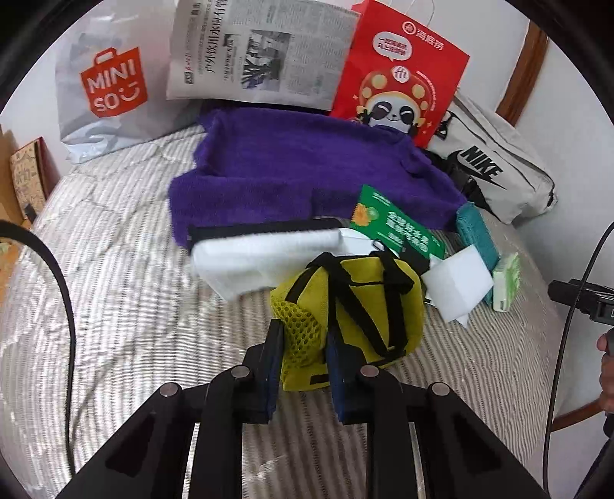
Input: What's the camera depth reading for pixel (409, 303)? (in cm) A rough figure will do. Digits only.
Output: 13
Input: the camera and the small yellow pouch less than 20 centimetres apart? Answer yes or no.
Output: Yes.
